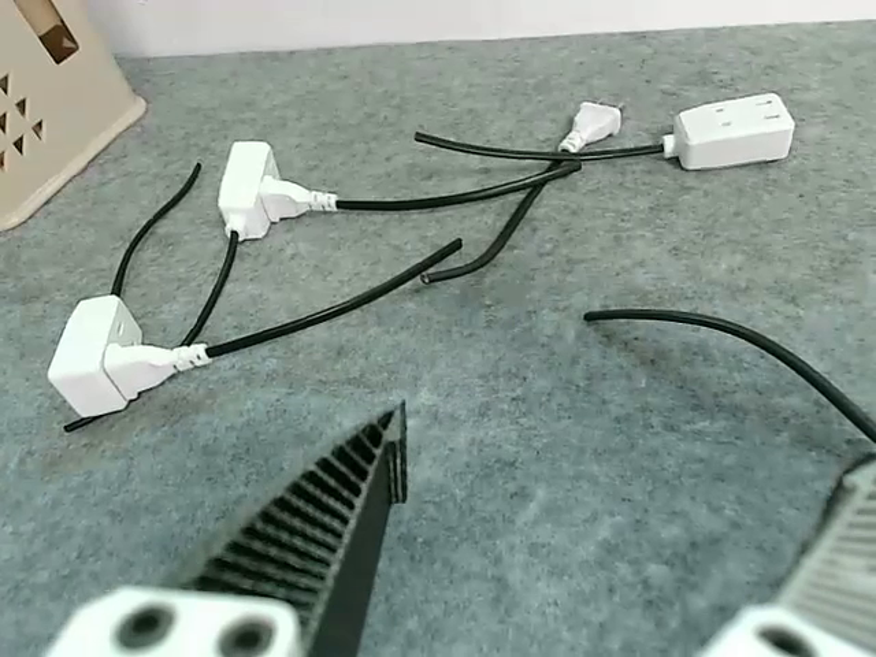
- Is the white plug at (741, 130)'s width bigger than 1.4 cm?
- Yes
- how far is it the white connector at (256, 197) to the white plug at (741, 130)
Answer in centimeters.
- Roughly 23.5 cm
